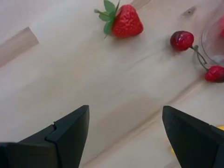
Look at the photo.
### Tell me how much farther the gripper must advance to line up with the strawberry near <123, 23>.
61 mm.

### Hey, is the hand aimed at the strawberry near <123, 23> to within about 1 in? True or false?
False.

